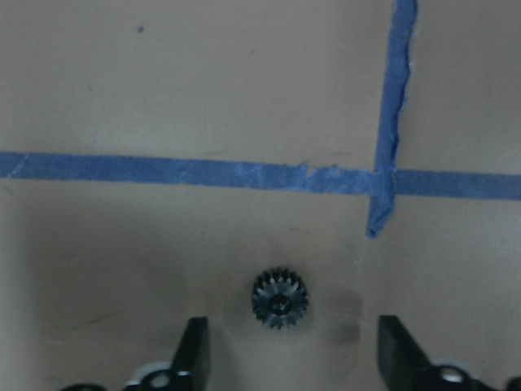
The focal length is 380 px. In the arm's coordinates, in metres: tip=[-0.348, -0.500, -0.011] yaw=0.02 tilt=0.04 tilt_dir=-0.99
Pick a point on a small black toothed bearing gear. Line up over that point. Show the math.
Small black toothed bearing gear: at (279, 296)
Spot straight below the gripper: (291, 332)
Offset right in the picture ≈ -0.006 m
Offset up in the picture ≈ 0.021 m
Picture right, in the arm's axes = (cos(yaw), sin(yaw)) = (cos(0.02), sin(0.02)) = (1.000, 0.020)
Picture up, in the arm's axes = (-sin(yaw), cos(yaw)) = (-0.020, 1.000)
Move = offset right · picture right + offset up · picture up = -0.006 · (1.000, 0.020) + 0.021 · (-0.020, 1.000) = (-0.006, 0.021) m
Target = tip + move = (-0.348, -0.500) + (-0.006, 0.021) = (-0.354, -0.479) m
Distance to move = √((-0.006)² + 0.021²) = 0.022 m
Lined up before the move (within 0.02 m)? 0.022 ≥ 0.02, so no
